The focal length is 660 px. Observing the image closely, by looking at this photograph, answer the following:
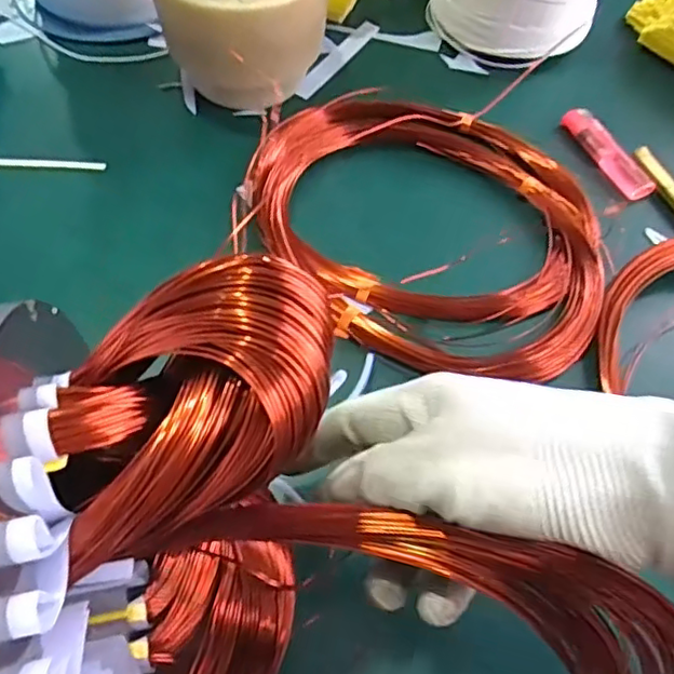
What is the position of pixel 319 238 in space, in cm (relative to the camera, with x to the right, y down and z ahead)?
(-1.1, -5.9, 39.7)

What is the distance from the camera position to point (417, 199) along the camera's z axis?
0.42 meters

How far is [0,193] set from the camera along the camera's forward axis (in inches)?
15.97

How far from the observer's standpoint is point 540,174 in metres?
0.42

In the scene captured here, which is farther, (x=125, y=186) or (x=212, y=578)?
(x=125, y=186)

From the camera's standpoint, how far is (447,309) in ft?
1.23

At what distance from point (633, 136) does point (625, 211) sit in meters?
0.08

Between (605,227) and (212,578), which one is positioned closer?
(212,578)

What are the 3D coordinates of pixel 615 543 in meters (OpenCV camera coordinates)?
(0.084, 0.062, 0.198)

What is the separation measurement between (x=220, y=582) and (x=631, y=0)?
53.4 centimetres

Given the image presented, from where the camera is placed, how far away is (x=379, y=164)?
42.4 cm

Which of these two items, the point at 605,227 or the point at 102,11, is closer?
the point at 605,227

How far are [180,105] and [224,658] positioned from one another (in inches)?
14.19

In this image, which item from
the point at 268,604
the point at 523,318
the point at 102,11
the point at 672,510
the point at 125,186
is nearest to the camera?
the point at 672,510

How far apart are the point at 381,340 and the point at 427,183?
12.4 cm

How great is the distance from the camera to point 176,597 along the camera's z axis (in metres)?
0.23

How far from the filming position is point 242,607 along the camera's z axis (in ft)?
0.74

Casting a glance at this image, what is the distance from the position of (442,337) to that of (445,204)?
3.88 inches

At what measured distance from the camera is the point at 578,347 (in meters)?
0.35

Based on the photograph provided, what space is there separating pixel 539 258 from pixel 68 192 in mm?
291

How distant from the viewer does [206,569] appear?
0.767 feet

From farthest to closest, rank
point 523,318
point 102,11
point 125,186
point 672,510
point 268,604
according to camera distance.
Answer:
point 102,11 > point 125,186 > point 523,318 > point 268,604 > point 672,510

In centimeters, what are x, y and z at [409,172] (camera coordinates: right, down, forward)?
(4.7, -10.6, 42.4)
